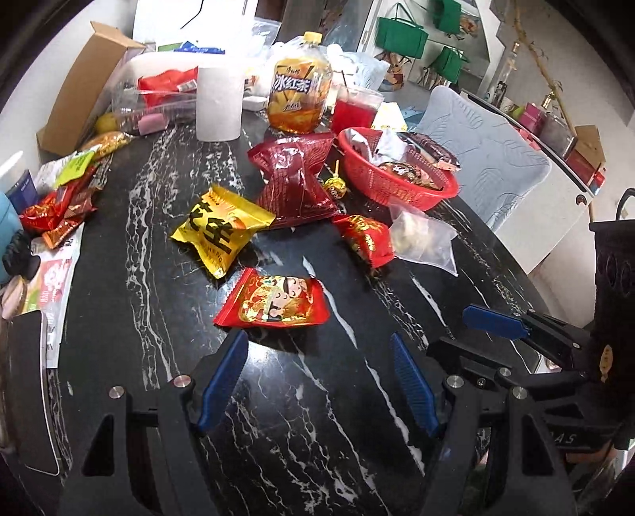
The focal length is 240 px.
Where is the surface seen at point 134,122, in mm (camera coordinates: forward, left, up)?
(295, 338, 272)

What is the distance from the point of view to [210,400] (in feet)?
0.217

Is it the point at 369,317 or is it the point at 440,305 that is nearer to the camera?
the point at 369,317

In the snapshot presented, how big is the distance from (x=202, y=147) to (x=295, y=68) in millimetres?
200

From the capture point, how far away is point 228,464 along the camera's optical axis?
4.13 inches

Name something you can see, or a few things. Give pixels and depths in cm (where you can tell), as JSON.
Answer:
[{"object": "yellow packet", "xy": [222, 234], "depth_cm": 17.9}, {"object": "large dark-red bag", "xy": [298, 178], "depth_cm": 20.5}, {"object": "red cartoon packet", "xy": [274, 301], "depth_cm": 15.9}, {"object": "tea bottle", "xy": [300, 99], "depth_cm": 34.0}, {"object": "table", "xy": [317, 436], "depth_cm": 12.9}, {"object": "cardboard box", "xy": [79, 83]}]

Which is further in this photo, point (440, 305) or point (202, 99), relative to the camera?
point (202, 99)

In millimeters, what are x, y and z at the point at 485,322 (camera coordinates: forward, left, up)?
(153, -132, -42)

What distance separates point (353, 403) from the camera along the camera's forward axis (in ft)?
0.484

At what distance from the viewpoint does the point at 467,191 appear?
56.2 centimetres

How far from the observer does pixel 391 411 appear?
0.148m

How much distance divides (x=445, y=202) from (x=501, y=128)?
0.466m

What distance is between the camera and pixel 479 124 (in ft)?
1.677

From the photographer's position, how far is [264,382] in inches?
5.69

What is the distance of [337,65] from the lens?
0.434 m

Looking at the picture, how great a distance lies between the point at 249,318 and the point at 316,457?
10.2cm

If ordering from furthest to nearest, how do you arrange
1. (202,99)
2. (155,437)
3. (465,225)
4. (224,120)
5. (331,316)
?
(465,225) > (224,120) > (202,99) > (331,316) > (155,437)

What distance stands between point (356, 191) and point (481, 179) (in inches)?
18.98
